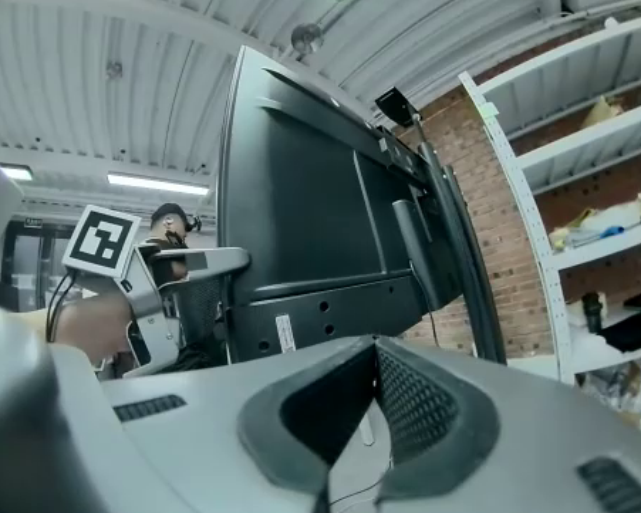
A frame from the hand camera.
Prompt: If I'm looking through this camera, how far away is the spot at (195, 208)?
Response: 134.1 in

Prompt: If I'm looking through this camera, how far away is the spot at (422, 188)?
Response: 22.0 in

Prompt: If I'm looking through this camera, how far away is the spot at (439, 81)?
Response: 48.0 in

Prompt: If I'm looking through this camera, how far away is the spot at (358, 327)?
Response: 12.5 in

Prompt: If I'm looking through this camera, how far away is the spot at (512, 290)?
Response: 41.4 in

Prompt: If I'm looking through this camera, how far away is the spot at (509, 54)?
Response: 31.4 in

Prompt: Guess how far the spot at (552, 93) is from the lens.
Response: 20.1 in

